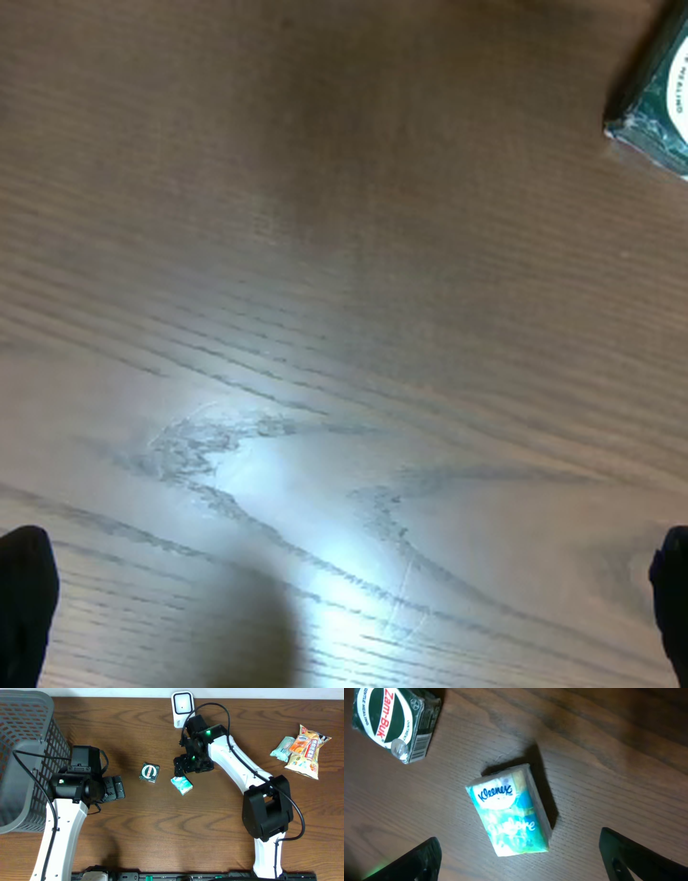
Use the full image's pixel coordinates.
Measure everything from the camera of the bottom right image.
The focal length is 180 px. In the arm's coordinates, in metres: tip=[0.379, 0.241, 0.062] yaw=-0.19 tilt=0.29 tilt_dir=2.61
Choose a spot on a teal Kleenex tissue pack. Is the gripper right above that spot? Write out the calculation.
Teal Kleenex tissue pack: at (509, 810)
Spot straight below the gripper: (529, 812)
Error right in the picture ~ -0.015 m
Error up in the picture ~ 0.000 m
Picture right, in the arm's axes = (cos(yaw), sin(yaw)) = (cos(-0.19), sin(-0.19)) = (0.982, -0.189)
Picture up, in the arm's axes = (-sin(yaw), cos(yaw)) = (0.189, 0.982)
Move = error right * picture right + error up * picture up = -0.015 * (0.982, -0.189) + 0.000 * (0.189, 0.982) = (-0.015, 0.003) m
New position = tip + move = (0.379, 0.241) + (-0.015, 0.003) = (0.364, 0.244) m
Length of the move = sqrt((-0.015)**2 + 0.003**2) = 0.015 m
Lined up (within 0.02 m)? 0.015 < 0.02, so yes
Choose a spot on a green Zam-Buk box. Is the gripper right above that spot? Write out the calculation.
Green Zam-Buk box: at (395, 720)
Spot straight below the gripper: (529, 812)
Error right in the picture ~ -0.115 m
Error up in the picture ~ 0.067 m
Picture right, in the arm's axes = (cos(yaw), sin(yaw)) = (cos(-0.19), sin(-0.19)) = (0.982, -0.189)
Picture up, in the arm's axes = (-sin(yaw), cos(yaw)) = (0.189, 0.982)
Move = error right * picture right + error up * picture up = -0.115 * (0.982, -0.189) + 0.067 * (0.189, 0.982) = (-0.100, 0.088) m
New position = tip + move = (0.379, 0.241) + (-0.100, 0.088) = (0.279, 0.329) m
Length of the move = sqrt((-0.100)**2 + 0.088**2) = 0.133 m
Lined up (within 0.02 m)? 0.133 >= 0.02, so no
